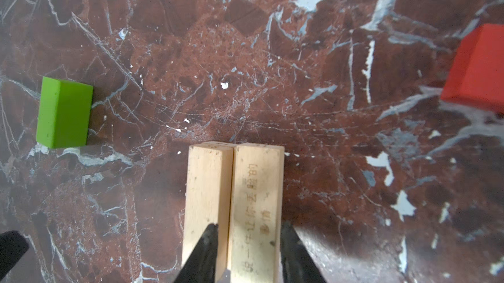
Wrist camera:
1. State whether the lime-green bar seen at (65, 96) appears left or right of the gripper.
left
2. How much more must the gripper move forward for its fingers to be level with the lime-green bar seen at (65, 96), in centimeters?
11.4
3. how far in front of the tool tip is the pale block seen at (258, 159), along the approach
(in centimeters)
2.2
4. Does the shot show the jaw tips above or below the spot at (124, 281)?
Above.
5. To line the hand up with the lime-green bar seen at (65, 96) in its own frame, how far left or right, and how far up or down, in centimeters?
left: 16.9, up: 2.6
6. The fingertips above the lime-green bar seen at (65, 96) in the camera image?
Nope.
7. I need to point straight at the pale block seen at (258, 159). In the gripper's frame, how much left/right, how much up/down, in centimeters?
right: 0.8, up: 2.5
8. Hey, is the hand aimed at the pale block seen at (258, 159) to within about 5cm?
Yep.
